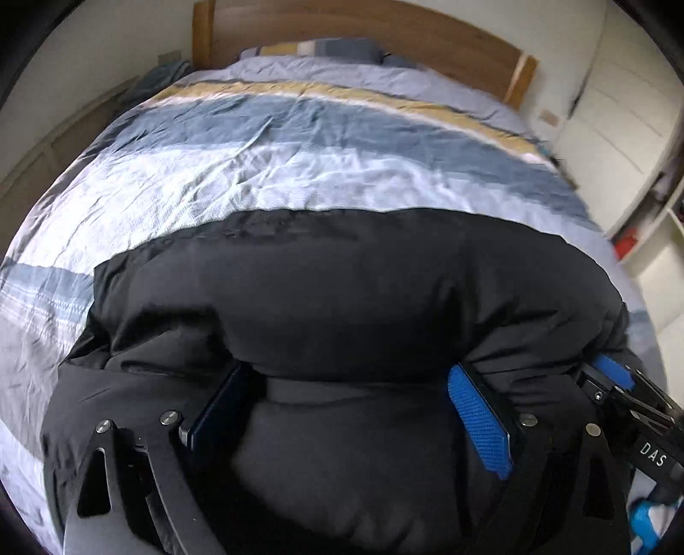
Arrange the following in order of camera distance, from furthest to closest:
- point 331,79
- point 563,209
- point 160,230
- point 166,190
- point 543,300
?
1. point 331,79
2. point 563,209
3. point 166,190
4. point 160,230
5. point 543,300

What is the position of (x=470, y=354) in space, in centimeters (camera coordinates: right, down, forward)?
(5.7, 3.0, 10.8)

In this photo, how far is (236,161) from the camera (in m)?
0.379

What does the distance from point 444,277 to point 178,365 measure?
12.1 centimetres

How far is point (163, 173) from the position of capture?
34.7 cm

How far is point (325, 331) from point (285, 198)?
0.953ft

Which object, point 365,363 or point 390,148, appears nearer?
point 365,363

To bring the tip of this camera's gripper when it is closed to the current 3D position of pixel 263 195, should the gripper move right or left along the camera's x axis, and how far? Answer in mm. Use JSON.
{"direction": "left", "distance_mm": 116}

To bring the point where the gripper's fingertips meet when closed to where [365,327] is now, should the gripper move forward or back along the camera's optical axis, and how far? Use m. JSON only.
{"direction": "back", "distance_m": 0.033}

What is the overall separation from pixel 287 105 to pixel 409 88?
56.9 cm

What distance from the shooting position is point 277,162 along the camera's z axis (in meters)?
0.391

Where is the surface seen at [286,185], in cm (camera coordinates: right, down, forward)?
(-8.9, -15.4, 35.7)

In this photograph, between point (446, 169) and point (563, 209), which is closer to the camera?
point (446, 169)

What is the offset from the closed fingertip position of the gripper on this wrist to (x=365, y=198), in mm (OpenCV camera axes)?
(28, -169, 236)

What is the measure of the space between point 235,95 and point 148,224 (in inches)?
24.38

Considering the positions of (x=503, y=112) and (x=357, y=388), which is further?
(x=503, y=112)

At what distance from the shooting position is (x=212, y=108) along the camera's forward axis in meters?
0.533

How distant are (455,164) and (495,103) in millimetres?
831

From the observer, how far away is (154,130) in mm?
454

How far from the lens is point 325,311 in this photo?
9.6 cm

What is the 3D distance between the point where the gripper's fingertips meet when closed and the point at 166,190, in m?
0.392

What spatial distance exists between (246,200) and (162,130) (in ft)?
1.492

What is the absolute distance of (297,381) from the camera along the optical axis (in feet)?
0.371

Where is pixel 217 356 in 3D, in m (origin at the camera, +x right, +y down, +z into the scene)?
(-0.058, 0.030, 0.106)

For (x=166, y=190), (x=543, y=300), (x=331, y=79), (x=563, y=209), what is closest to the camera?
(x=543, y=300)

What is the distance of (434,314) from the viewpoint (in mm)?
99

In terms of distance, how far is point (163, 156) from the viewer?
379 mm
